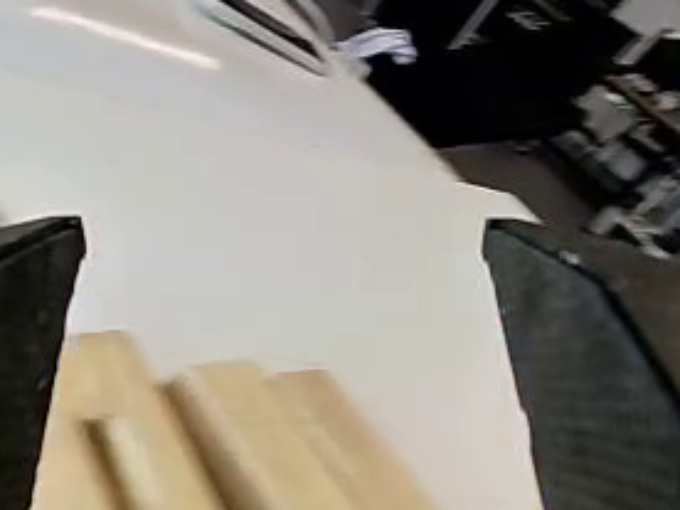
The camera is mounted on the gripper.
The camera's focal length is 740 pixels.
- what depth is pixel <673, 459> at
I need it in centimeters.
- 6.0 cm
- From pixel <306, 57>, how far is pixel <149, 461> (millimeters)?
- 581 mm
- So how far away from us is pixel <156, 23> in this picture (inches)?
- 22.5 in
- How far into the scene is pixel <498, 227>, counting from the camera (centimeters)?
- 9.7 cm
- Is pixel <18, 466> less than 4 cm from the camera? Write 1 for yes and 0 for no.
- 0
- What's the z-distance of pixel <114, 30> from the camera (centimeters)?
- 51.1 cm
